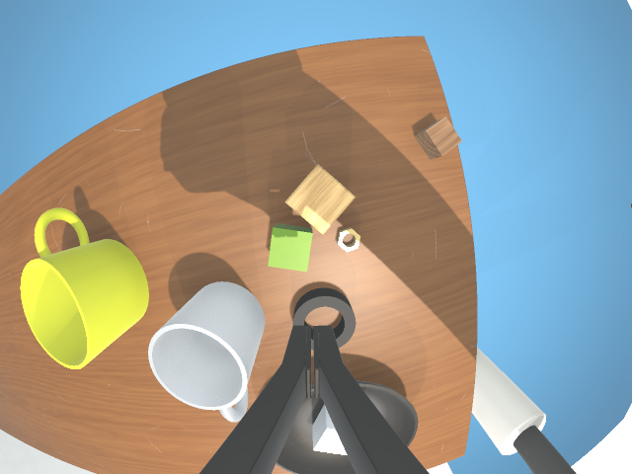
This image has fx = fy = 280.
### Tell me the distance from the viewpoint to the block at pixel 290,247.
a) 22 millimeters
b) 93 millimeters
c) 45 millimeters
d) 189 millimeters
d

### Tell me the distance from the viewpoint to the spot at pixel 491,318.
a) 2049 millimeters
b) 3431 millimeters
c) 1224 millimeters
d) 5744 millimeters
c

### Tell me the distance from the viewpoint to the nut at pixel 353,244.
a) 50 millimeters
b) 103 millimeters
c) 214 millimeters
c

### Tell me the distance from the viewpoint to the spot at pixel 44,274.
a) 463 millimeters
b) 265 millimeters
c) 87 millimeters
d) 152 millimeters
d

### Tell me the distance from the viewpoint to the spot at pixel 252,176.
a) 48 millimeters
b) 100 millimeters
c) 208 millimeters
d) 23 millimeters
c

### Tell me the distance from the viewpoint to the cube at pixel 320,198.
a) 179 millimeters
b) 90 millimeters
a

